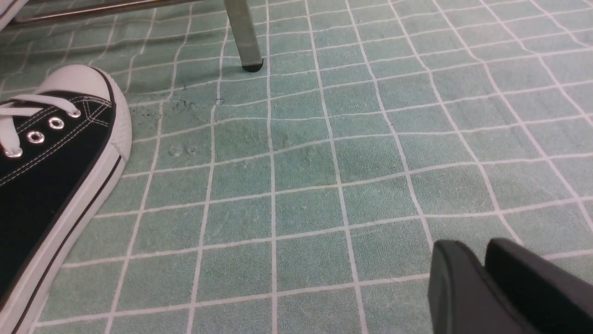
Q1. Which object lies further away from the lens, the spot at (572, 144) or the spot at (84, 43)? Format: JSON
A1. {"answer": "spot at (84, 43)"}

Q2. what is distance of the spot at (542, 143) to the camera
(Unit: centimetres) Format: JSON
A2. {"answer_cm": 31}

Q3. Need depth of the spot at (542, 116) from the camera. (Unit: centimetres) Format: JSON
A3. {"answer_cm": 33}

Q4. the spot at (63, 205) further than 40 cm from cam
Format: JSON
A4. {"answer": false}

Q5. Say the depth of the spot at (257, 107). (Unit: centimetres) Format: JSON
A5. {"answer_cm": 39}

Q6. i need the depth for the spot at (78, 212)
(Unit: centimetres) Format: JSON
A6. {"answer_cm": 30}

